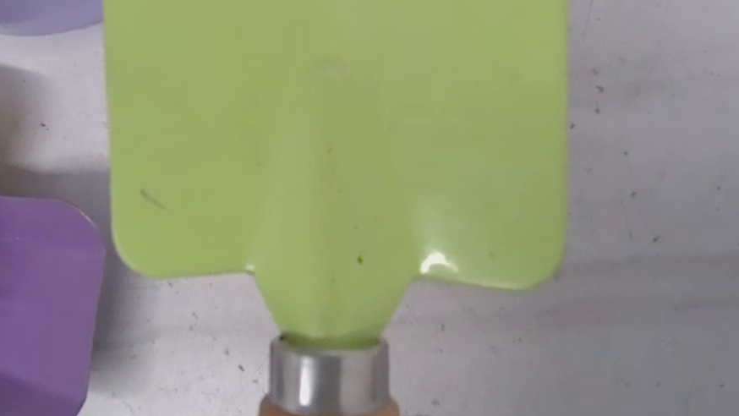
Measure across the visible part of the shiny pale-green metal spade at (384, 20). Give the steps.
True span ≈ 6.9 cm
Edge pixels: (106, 20), (567, 20)
Span in pixels = 567 − 106 = 461 px
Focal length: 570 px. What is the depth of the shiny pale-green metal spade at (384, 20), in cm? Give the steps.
Distance from the camera = focal length × true span / span in pixels = 570 × 6.9 / 461 = 8.5 cm
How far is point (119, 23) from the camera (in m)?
0.087
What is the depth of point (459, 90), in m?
0.083
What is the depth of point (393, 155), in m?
0.084
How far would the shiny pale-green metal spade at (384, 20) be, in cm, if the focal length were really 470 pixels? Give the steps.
Distance from the camera = focal length × true span / span in pixels = 470 × 6.9 / 461 = 7.0 cm
